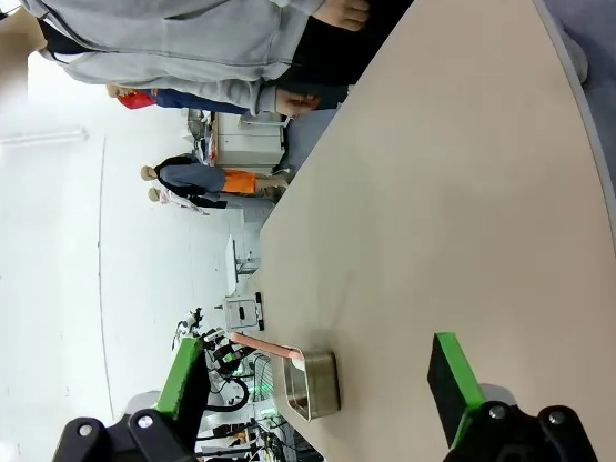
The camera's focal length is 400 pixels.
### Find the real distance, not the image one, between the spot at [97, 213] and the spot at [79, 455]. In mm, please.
5321 millimeters

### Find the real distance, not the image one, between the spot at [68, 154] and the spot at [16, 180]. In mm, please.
826 millimeters

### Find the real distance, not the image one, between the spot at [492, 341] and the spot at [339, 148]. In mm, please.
402 millimeters

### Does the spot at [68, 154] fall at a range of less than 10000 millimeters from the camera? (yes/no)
Yes

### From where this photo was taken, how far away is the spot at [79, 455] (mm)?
73 millimeters

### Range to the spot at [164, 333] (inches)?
183.5 inches

